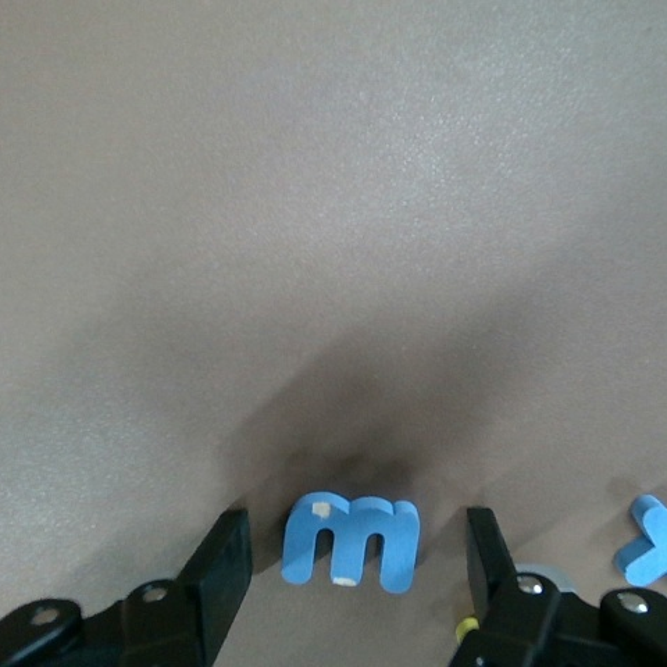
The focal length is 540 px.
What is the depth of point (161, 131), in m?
0.14
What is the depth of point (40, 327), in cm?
14.2
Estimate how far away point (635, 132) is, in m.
0.14
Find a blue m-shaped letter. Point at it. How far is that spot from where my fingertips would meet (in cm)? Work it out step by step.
Where the fingertips would meet: pixel (358, 531), depth ≈ 16.4 cm
Blue m-shaped letter: pixel (367, 517), depth ≈ 14.5 cm
Forward = object depth − fingertip depth = 14.5 − 16.4 = -1.9 cm
Right of the fingertips ≈ 0.4 cm
Down from the fingertips ≈ -1.1 cm
Total distance = √(forward² + right² + down²) = √((-1.9)² + 0.4² + (-1.1)²) = 2.2 cm
